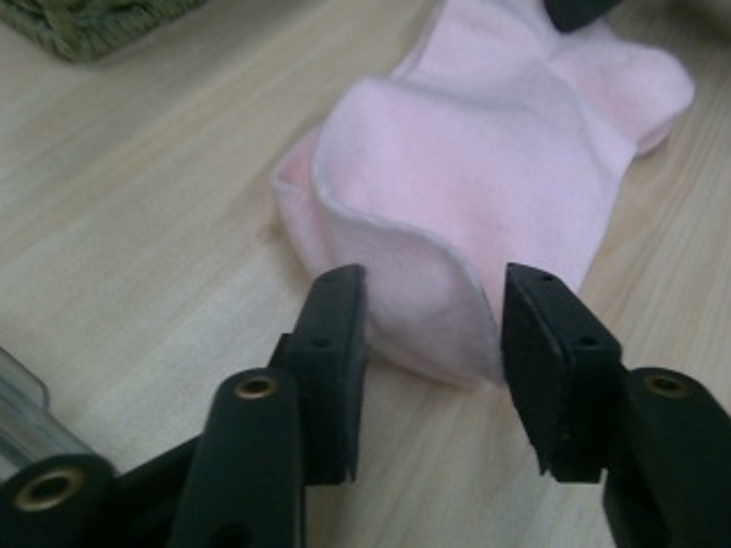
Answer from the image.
Is the point at (254, 263) farther from the camera than the point at (549, 286), or is it the other way around?
the point at (254, 263)
I need to know if the point at (373, 160) is closer than 2 inches to the camera. (yes/no)
no
From where this photo was taken, how far away is the point at (37, 329)? Round it.
around 4 inches
I want to know how far the point at (183, 90) is from the camera. Round it.
around 6 inches
Depth reading at the point at (430, 254)? Round it.
around 4 inches
Estimate the distance from the camera to the point at (327, 35). Round it.
around 7 inches
Not the pixel distance, the real one: how far is the point at (37, 329) from the point at (373, 160)? Round it.
around 3 inches
